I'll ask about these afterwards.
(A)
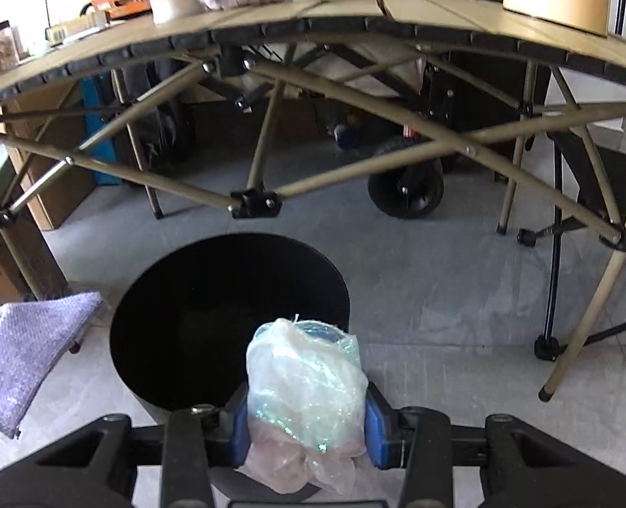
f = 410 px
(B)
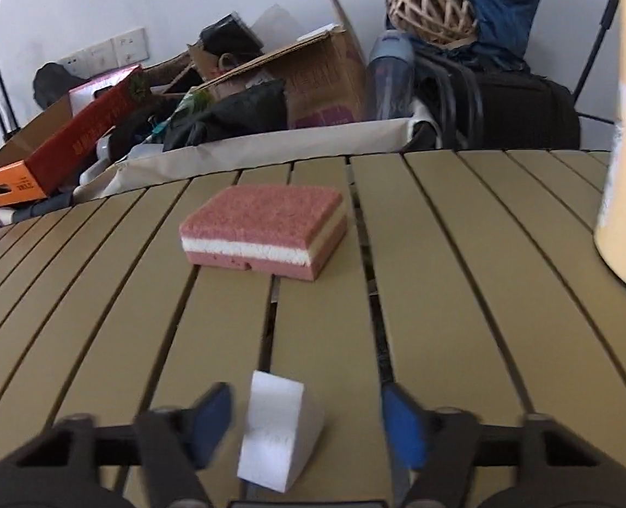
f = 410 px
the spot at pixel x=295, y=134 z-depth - 0.482 metres.
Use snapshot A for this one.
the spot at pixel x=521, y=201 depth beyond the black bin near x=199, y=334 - 0.499 metres.
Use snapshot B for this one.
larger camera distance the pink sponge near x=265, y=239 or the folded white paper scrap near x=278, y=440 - The pink sponge.
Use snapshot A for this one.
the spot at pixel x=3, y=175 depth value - 0.570 metres.
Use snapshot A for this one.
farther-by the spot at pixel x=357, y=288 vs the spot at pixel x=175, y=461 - 0.681 metres.
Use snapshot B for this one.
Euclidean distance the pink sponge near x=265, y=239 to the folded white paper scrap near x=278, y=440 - 0.143 metres.
